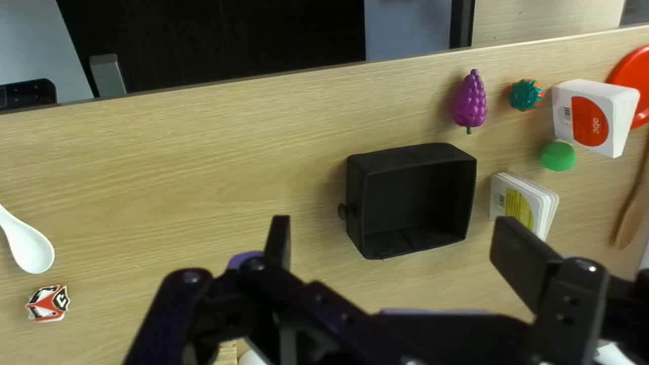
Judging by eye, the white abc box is 52.7 centimetres from the camera.
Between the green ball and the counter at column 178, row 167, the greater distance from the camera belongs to the green ball.
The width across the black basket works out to 19.9 centimetres.
